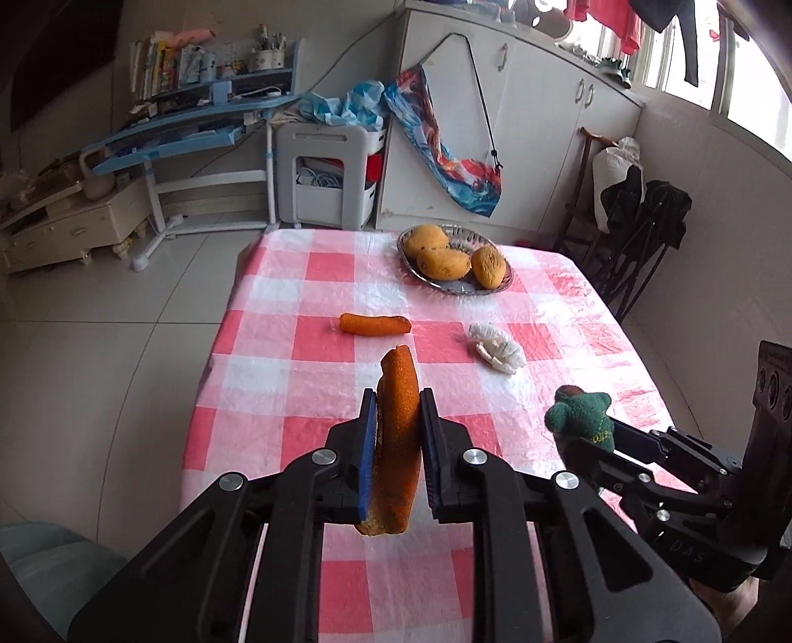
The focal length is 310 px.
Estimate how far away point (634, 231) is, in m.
0.816
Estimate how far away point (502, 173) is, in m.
1.128
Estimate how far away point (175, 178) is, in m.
1.053
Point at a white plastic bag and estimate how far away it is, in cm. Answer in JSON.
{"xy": [612, 163], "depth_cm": 91.6}
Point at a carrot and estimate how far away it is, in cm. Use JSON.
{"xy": [359, 324], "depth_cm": 28.1}
